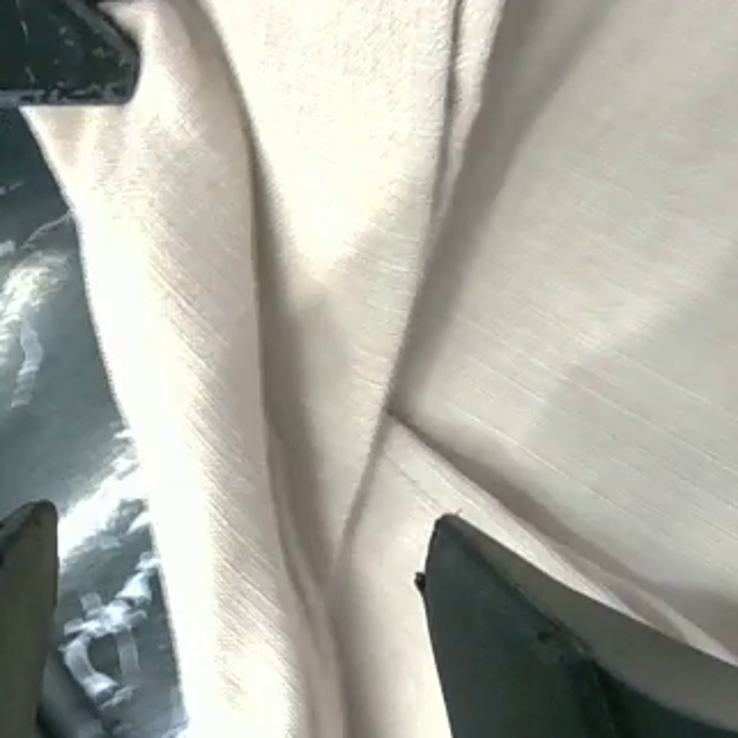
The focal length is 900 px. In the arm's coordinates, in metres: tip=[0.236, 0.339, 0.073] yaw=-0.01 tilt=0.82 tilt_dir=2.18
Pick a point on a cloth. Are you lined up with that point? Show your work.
Cloth: at (520, 198)
Going straight down, the gripper lands at: (382, 446)
Error right in the image ≈ 0.028 m
Error up in the image ≈ 0.053 m
Image right, in the arm's axes = (cos(yaw), sin(yaw)) = (cos(-0.01), sin(-0.01)) = (1.000, -0.010)
Image up, in the arm's axes = (-sin(yaw), cos(yaw)) = (0.010, 1.000)
Move = error right × image right + error up × image up = 0.028 × (1.000, -0.010) + 0.053 × (0.010, 1.000) = (0.029, 0.053) m
New position = tip + move = (0.236, 0.339) + (0.029, 0.053) = (0.265, 0.392) m
Distance to move = √(0.029² + 0.053²) = 0.060 m
Lined up (within 0.02 m)? 0.060 ≥ 0.02, so no
